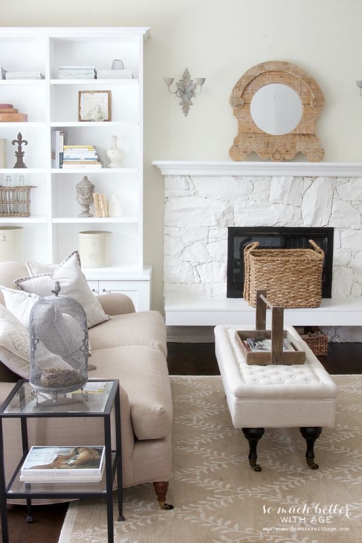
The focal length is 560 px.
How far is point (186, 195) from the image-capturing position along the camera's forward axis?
175 inches

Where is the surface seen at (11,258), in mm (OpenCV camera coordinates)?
(-1300, -99, 4266)

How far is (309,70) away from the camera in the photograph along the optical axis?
14.3 feet

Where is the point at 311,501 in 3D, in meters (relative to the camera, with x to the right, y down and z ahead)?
(0.52, 0.92, 2.23)

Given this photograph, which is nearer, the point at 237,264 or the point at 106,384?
the point at 106,384

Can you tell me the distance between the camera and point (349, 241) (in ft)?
14.8

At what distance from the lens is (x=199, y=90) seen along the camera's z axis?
436 cm

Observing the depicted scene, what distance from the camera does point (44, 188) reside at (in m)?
4.48

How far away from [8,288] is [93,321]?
734mm

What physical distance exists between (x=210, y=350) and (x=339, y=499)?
85.6 inches

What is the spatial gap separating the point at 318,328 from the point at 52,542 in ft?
9.88

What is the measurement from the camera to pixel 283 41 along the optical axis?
432 centimetres

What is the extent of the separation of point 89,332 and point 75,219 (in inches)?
55.5

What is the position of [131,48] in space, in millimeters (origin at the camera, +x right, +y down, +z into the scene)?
(-379, -1718, 4293)

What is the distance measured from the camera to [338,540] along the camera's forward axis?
1997 millimetres

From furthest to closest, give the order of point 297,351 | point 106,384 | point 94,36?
point 94,36, point 297,351, point 106,384

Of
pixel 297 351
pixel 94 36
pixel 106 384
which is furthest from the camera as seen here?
pixel 94 36

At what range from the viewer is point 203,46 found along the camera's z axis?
14.2 ft

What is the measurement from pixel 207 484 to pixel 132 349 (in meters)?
0.76

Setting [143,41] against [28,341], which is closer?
[28,341]

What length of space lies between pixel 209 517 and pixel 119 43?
11.5 feet

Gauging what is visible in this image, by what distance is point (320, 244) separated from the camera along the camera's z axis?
14.9 feet

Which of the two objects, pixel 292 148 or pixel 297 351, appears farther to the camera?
pixel 292 148
